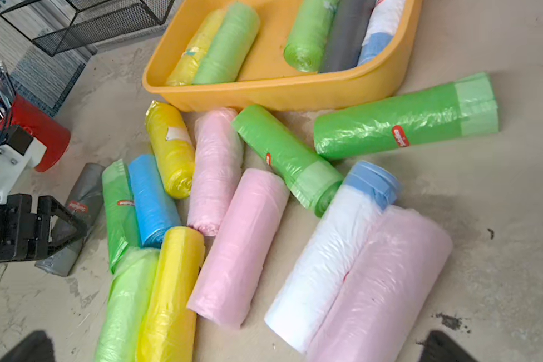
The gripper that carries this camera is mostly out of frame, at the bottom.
To center on the pink roll near [366, 326], the arm must translate right.
The separation between the fingertips and the green roll near [448, 111] measures 283 mm.
The photo places the pink roll near [366, 326] at a depth of 250 mm.
